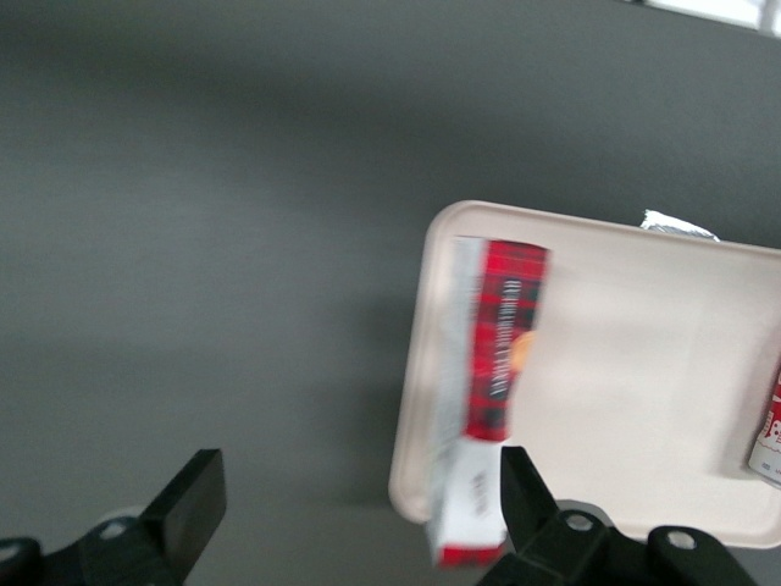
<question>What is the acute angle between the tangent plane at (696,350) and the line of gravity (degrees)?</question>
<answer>~90 degrees</answer>
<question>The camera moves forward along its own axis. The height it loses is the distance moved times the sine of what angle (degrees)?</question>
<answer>~81 degrees</answer>
